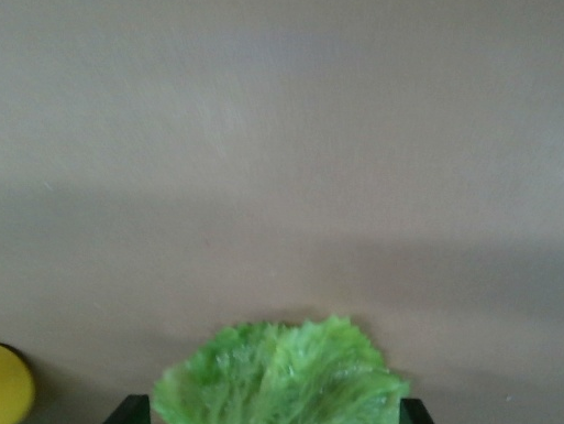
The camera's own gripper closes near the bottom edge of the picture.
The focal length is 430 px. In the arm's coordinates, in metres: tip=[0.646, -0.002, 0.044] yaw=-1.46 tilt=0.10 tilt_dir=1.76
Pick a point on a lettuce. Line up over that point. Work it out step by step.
Lettuce: pixel (283, 422)
Spot straight below the gripper: (289, 374)
Error right in the image: about -0.002 m
Error up in the image: about -0.022 m
Image right, in the arm's axes = (cos(yaw), sin(yaw)) = (cos(-1.46), sin(-1.46)) = (0.111, -0.994)
Image up, in the arm's axes = (-sin(yaw), cos(yaw)) = (0.994, 0.111)
Move = error right * image right + error up * image up = -0.002 * (0.111, -0.994) + (-0.022) * (0.994, 0.111) = (-0.022, 0.000) m
New position = tip + move = (0.646, -0.002) + (-0.022, 0.000) = (0.624, -0.002) m
Distance to move = sqrt((-0.022)^2 + 0.000^2) = 0.022 m
Lined up before moving (within 0.02 m)? 0.022 >= 0.02, so no
